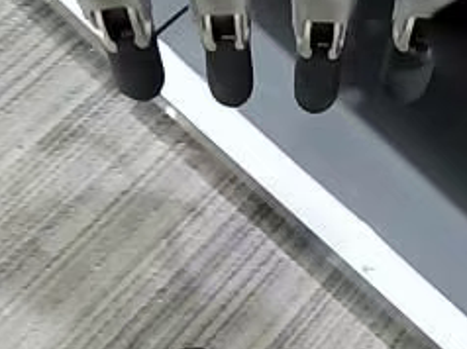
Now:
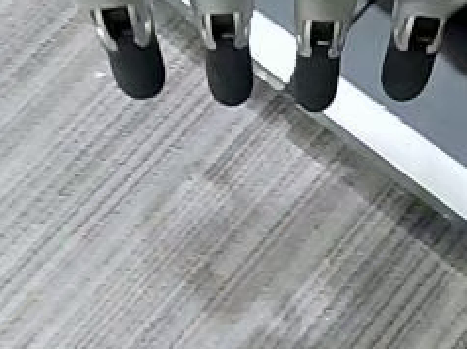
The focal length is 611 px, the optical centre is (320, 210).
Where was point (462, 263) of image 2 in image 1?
[296, 253]
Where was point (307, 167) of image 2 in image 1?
[150, 146]
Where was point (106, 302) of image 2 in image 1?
out of view
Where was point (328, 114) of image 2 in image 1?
[167, 97]
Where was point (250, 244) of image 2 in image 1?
[82, 221]
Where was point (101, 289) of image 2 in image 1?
out of view
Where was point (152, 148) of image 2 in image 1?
out of view
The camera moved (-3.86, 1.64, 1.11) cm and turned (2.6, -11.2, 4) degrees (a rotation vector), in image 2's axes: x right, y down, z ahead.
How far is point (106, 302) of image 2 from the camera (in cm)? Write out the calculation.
Match in image 1: out of view, so can't triangulate
Depth ≈ 62.3 cm
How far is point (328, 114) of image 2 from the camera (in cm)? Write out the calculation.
Match in image 1: (167, 97)
Lens distortion: small
With the camera's turn undone = (167, 97) rotated by (-2.6, 11.2, -4) degrees = (284, 135)
Parallax in x = 284 − 328 = -44 px
Pixels from centre = 284 − 320 = -36 px
Depth = (focal length × move right − pixels from centre × move ahead) ÷ parallax = (611 × (-3.86) − (-36) × 1.11) ÷ (-44) = (-2358.46 − (-39.96)) ÷ (-44) = -2318.5 ÷ (-44) = 52.7 cm
